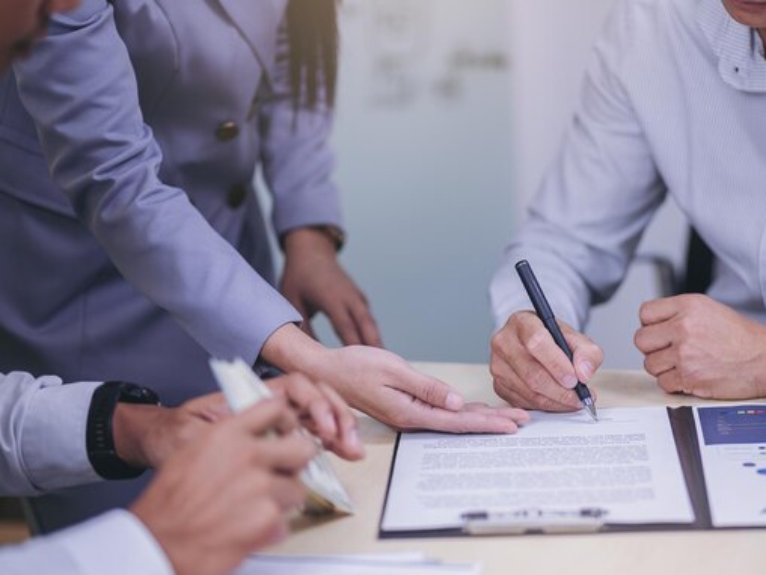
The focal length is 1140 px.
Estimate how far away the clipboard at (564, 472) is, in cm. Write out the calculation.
Edge pixels: (387, 477), (702, 466)
True span ≈ 27.0 cm
Apparent span = √((702 - 387)² + (477 - 466)²) = 315 px
Depth = focal length · true span / apparent span = 1140 · 27.0 / 315 = 97.7 cm
